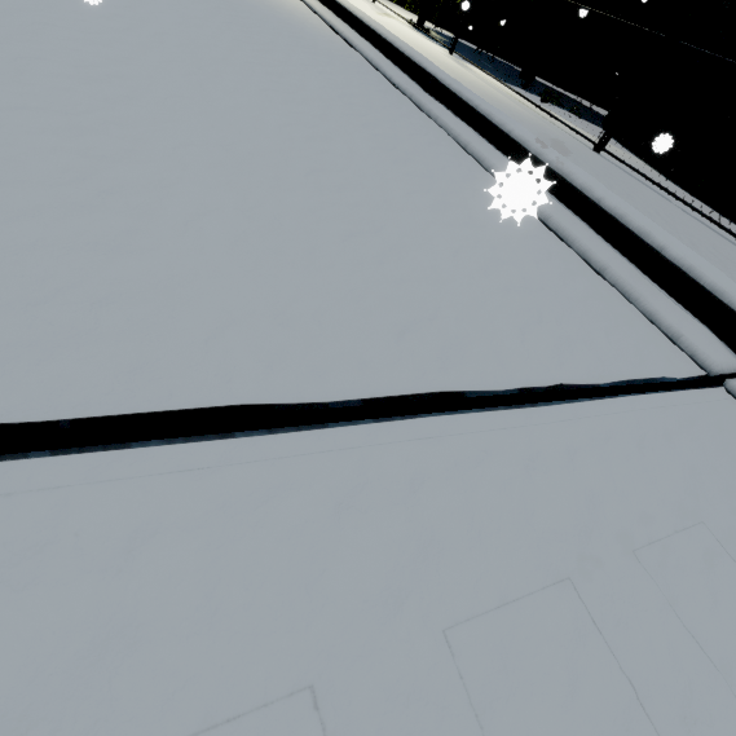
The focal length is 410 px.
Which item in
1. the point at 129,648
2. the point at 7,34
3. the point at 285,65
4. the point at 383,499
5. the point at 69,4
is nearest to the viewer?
the point at 129,648

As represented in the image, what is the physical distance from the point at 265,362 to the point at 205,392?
0.66 ft

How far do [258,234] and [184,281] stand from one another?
0.44 m

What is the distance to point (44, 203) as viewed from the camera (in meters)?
1.36

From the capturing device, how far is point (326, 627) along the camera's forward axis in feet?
2.62

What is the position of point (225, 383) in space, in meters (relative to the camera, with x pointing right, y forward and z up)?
(-0.38, 1.10, -0.04)

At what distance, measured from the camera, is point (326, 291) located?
155cm

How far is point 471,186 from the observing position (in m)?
3.18

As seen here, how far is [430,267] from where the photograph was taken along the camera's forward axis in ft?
6.65

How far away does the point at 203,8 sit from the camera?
13.8 ft

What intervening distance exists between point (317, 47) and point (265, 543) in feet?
19.4

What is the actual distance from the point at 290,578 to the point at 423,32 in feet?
46.7

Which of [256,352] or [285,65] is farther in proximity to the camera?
[285,65]

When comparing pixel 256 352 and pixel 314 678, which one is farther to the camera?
pixel 256 352

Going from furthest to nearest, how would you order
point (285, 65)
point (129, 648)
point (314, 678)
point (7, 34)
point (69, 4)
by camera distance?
point (285, 65)
point (69, 4)
point (7, 34)
point (314, 678)
point (129, 648)

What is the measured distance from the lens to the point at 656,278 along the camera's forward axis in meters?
2.85

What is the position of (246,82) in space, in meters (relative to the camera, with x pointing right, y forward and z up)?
(-0.88, 3.00, 2.06)

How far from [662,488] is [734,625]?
1.40 feet

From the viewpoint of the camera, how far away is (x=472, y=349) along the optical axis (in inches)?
63.7

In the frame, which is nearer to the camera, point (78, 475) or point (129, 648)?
point (129, 648)

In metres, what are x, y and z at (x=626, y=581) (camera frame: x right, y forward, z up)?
(0.71, 1.12, -0.58)

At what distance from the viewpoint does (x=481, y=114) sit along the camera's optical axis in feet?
14.0

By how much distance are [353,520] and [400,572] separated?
0.15 meters
